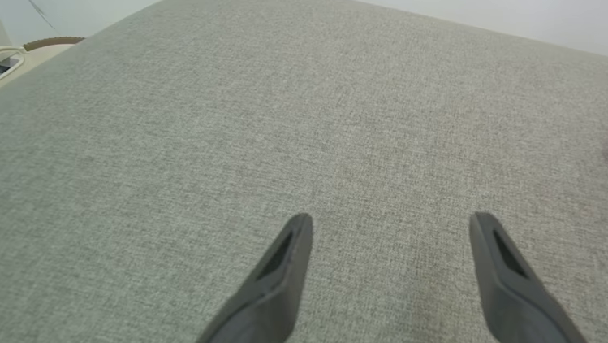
What depth does the camera see the point at (155,84) at, in m? Answer in JSON.
=> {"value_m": 0.249}
Which is the closer of the two, the point at (469,175) or the point at (28,30)? Answer in JSON.
=> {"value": "point at (469,175)"}
Estimate how far the point at (155,84) lies from the point at (28,30) in the physical scene. In m, please. Answer in JSON.
=> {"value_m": 0.620}
ok so the point at (196,136) and the point at (103,264), which one is further away from the camera in this shot
Answer in JSON.
=> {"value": "point at (196,136)"}
If I drew a straight line from the point at (196,136) to the point at (103,264), how long would it be, in m? Answer in JSON.
=> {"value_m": 0.075}
For this photo, is the point at (342,27) or the point at (601,115) closer to the camera? Answer in JSON.
=> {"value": "point at (601,115)"}
